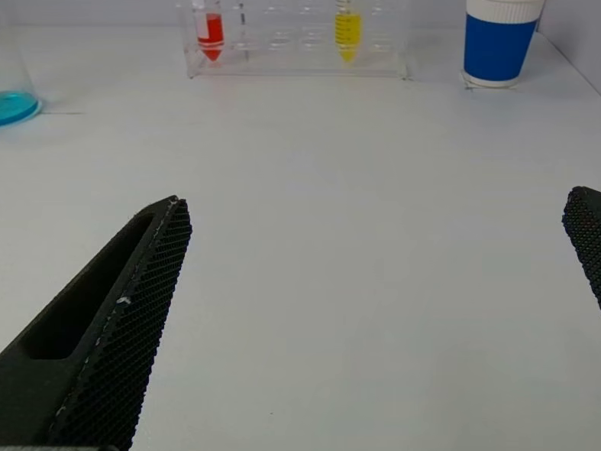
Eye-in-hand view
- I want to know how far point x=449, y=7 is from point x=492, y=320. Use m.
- about 0.52 m
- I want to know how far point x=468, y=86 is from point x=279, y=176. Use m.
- about 0.25 m
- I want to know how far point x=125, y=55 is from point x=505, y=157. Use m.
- about 0.46 m
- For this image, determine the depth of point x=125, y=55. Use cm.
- about 61 cm
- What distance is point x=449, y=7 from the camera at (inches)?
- about 25 in
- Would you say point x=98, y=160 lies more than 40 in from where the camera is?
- no
